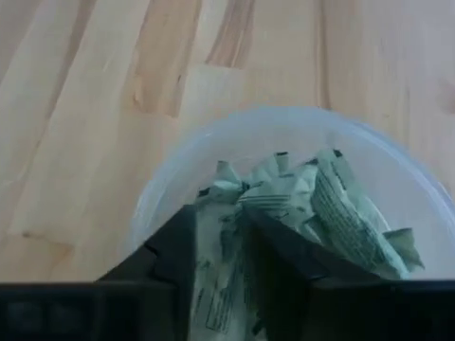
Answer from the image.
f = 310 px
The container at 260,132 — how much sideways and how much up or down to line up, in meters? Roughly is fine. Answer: 0.01 m to the right and 0.03 m up.
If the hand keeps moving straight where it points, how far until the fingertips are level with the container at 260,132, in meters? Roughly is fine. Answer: 0.02 m.
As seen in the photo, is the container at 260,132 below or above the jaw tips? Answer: Above.
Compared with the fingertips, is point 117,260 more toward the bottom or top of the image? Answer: Bottom.
